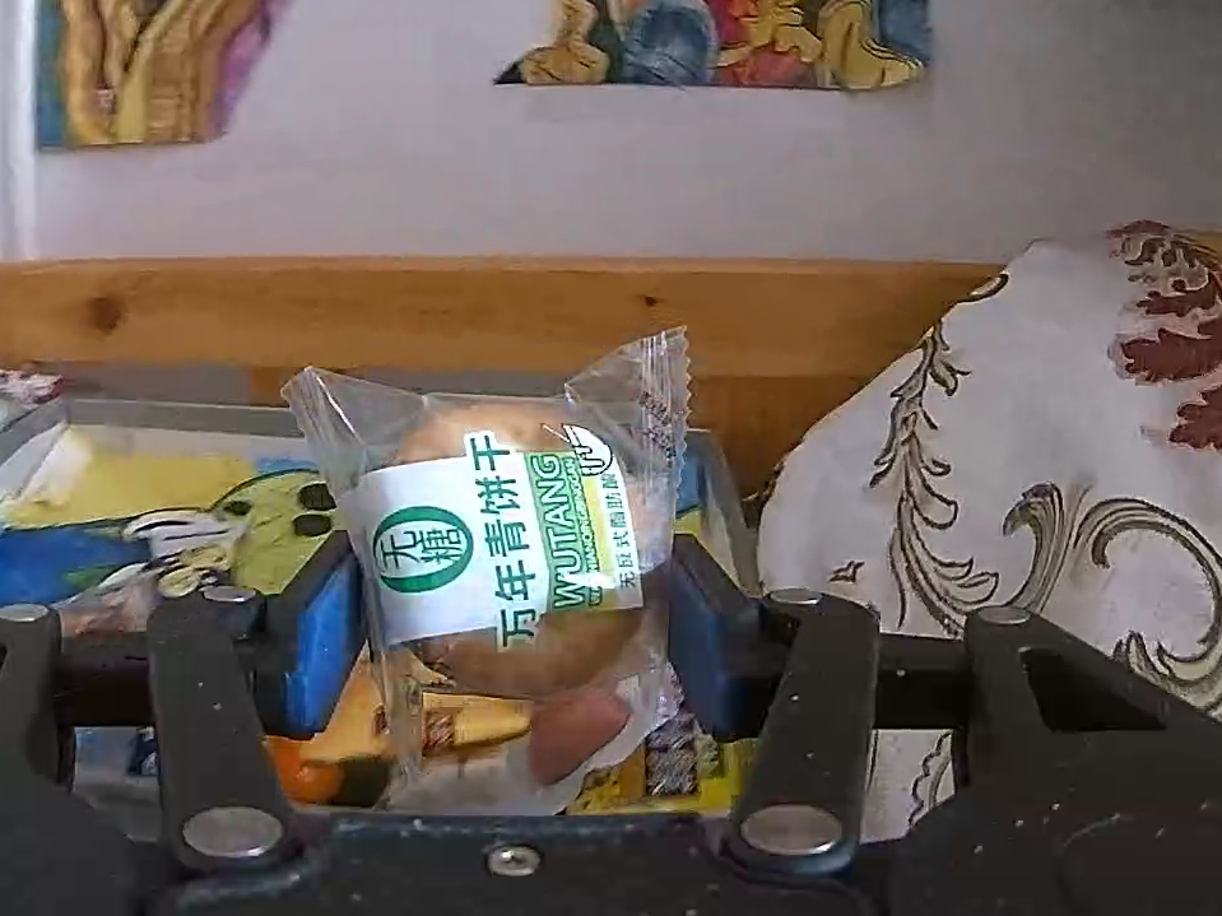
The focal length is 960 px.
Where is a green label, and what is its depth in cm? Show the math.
Position in the image: (422, 551)
Edge pixels: (375, 561), (472, 534)
Size in pixels = √((472 − 375)² + (561 − 534)²) = 101 px
Physical size ≈ 1.3 cm
Distance from the camera = focal length × physical size / size in pixels = 960 × 1.3 / 101 = 12.4 cm
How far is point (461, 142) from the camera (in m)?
0.511
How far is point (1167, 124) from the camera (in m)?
0.460
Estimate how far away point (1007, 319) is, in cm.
33.4
